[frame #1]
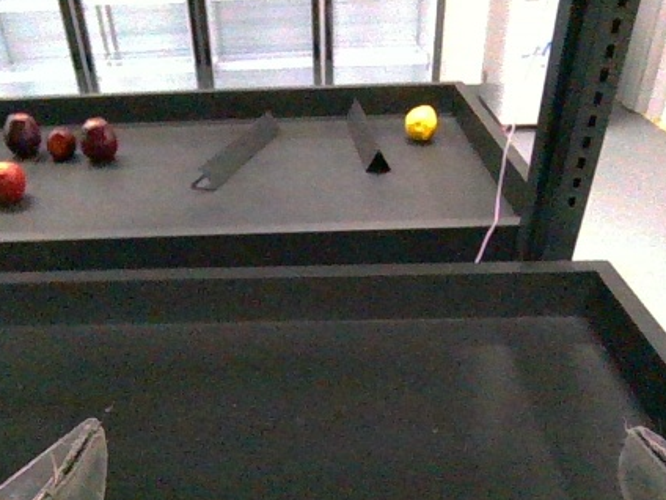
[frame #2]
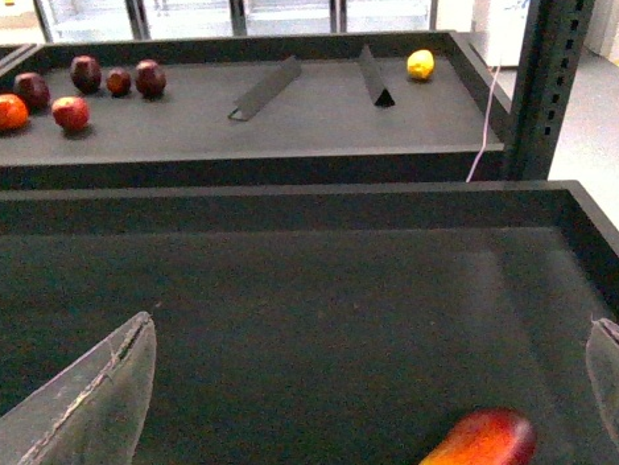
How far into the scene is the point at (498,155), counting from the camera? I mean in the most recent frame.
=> 2.8 feet
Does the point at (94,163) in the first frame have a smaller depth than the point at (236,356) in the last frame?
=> No
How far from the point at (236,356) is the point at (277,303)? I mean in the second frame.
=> 0.3 feet
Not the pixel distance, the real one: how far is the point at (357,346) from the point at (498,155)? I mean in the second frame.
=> 1.5 feet
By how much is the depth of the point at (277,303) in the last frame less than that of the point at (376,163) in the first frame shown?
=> 1.9 feet
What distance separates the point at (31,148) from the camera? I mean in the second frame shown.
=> 3.6 feet
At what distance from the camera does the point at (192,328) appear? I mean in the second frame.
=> 2.2 feet
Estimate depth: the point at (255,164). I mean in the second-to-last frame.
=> 4.3 feet
